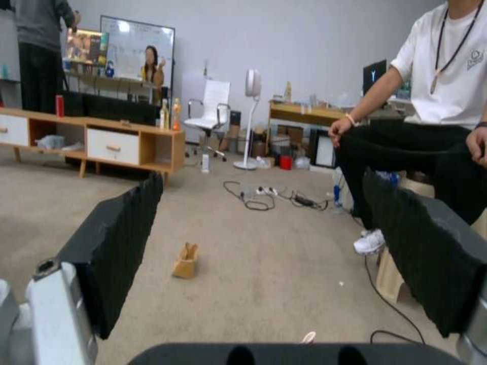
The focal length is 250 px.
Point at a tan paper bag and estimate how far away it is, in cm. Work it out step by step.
Location: (186, 260)
Opposite edges: (177, 258), (196, 262)
Size in the image = sqrt((196 - 177)^2 + (262 - 258)^2) = 19 px
Actual size: about 8.5 cm
Distance = focal length * actual size / size in the image = 250 * 8.5 / 19 = 111.8 cm
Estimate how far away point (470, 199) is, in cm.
83.3
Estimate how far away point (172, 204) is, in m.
1.835
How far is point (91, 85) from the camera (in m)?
3.112
